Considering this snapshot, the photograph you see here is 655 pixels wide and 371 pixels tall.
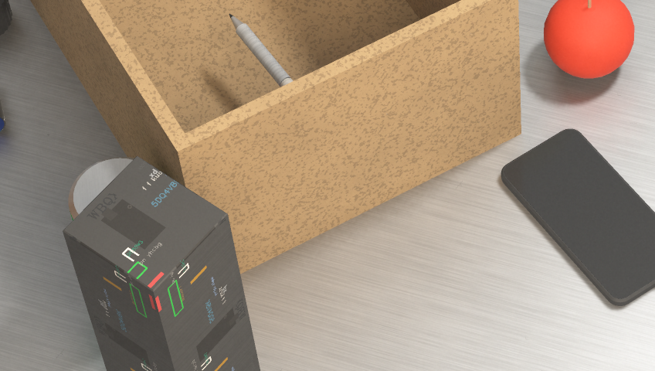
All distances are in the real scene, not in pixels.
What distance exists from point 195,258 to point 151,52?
38.3cm

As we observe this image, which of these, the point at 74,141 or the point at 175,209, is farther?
the point at 74,141

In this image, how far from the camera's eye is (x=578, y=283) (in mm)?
1640

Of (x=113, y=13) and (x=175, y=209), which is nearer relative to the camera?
(x=175, y=209)

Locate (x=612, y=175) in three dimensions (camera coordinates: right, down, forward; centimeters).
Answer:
(20.6, -0.7, 168.0)

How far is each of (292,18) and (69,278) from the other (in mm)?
278

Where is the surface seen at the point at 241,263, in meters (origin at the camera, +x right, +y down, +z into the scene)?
(-0.061, 0.056, 1.658)

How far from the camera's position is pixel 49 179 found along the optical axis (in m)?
1.729

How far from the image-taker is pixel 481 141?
5.572 ft

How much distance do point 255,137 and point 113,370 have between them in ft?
0.609

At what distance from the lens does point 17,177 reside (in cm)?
173.2

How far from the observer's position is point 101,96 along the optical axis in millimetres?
1715

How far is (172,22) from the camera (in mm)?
1801

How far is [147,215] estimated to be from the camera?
1.444 metres

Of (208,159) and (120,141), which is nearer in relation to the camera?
(208,159)

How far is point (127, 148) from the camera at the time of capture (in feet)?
5.623

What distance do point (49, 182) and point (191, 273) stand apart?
316 mm

